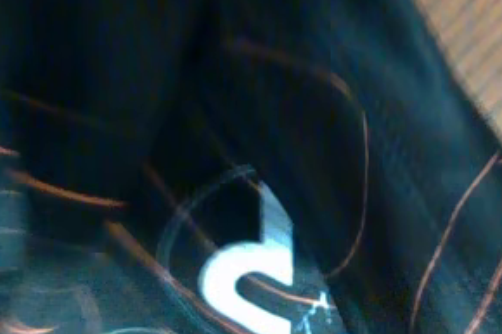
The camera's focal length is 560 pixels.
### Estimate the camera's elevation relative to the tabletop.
112 mm

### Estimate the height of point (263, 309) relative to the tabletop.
0 mm

